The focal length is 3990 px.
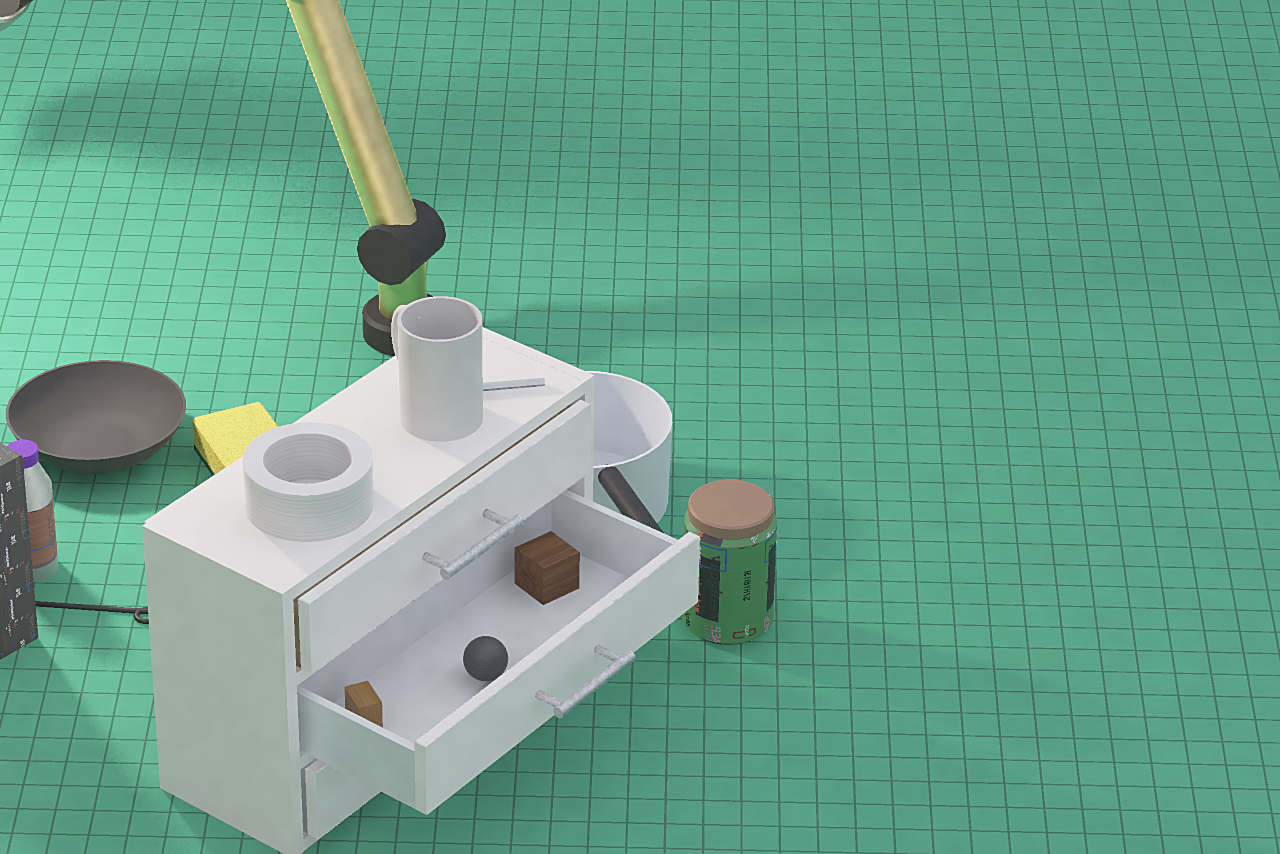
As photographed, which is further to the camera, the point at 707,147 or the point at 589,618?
the point at 707,147

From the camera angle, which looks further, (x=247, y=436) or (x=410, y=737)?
(x=247, y=436)

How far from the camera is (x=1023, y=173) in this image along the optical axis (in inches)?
176.05

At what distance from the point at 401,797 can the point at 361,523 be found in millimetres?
235

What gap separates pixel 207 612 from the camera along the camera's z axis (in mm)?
3390

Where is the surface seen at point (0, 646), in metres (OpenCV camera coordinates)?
(-0.592, 0.203, 3.695)

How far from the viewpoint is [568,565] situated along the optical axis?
360.3 centimetres

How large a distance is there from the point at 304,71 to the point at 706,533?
1.186 metres

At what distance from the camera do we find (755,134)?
453.6 cm

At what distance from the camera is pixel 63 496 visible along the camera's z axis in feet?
12.873

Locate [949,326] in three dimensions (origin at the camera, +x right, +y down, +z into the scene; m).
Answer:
(0.326, -0.106, 4.205)

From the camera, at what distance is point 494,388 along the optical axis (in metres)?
3.570

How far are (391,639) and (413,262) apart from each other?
65.5 cm

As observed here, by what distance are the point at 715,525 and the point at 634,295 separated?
2.070ft

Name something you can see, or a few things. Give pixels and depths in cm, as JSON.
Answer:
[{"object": "block", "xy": [547, 568], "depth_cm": 358.6}, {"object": "bowl", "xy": [97, 414], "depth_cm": 403.1}]

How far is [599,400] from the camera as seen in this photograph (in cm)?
396.4

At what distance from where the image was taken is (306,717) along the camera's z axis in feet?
11.178
